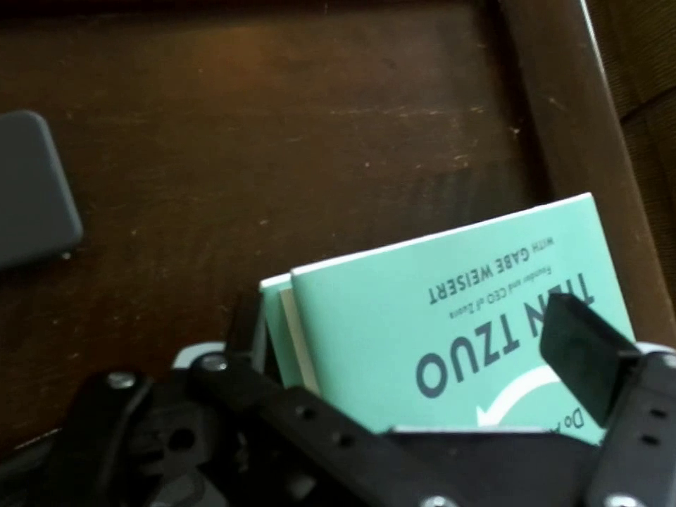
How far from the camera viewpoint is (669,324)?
9.71 inches

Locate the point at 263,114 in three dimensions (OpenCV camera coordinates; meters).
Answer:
(-0.031, -0.057, 0.210)

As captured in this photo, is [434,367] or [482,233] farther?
[482,233]

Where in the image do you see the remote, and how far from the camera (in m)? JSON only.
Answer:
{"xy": [17, 184], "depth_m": 0.148}

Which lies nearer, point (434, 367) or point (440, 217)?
point (434, 367)

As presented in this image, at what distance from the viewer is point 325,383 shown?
15.1cm

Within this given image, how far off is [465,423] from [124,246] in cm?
13.3

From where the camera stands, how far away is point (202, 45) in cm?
20.3

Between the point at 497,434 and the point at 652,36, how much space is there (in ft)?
1.48

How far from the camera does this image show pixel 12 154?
0.487 ft

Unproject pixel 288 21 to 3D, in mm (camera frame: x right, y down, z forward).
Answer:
(-21, -99, 220)

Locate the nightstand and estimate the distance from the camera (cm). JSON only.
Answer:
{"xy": [270, 141], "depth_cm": 21.0}

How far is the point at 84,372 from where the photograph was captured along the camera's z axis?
0.17 m

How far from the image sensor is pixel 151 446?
108 millimetres

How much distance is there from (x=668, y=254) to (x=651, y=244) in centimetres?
28.5

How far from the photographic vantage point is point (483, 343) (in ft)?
0.61

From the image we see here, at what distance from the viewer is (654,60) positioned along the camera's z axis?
1.431ft

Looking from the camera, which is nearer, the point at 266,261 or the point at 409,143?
the point at 266,261

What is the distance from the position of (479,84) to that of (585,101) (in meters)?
0.05
